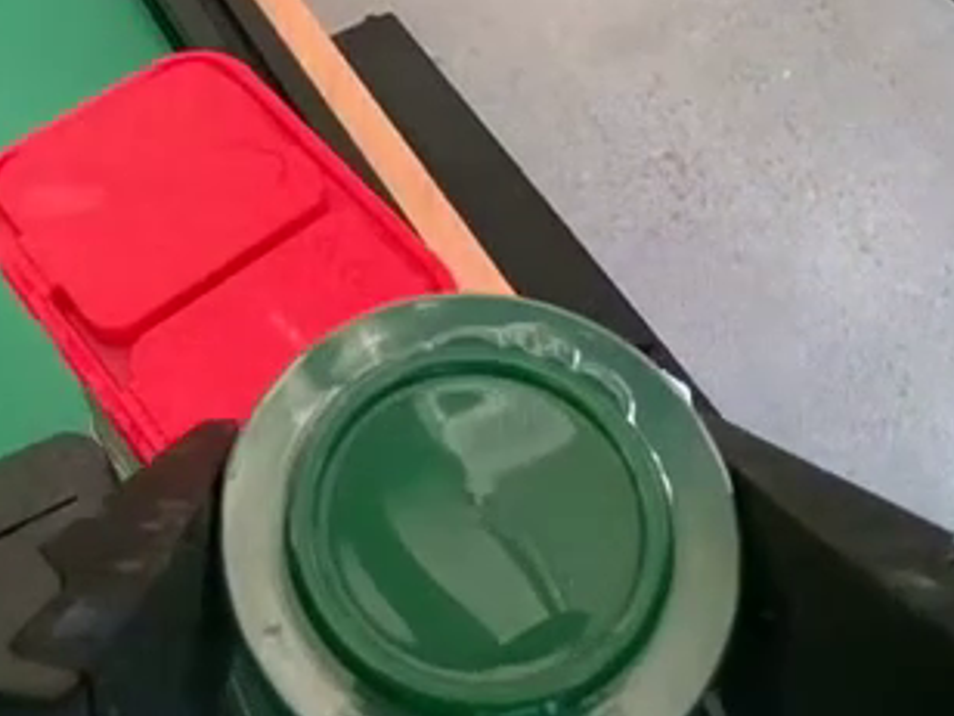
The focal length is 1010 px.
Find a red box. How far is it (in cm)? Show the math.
Pixel: (187, 258)
Edges: (48, 330), (335, 152)
Size in the image = sqrt((335 - 48)^2 + (330 - 152)^2) = 338 px
Physical size: about 4.8 cm
Distance = focal length * physical size / size in the image = 1010 * 4.8 / 338 = 14.3 cm
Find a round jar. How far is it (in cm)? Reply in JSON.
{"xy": [481, 522], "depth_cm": 8.5}
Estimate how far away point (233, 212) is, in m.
0.14
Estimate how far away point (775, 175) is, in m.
1.28
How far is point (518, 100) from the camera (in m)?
1.35
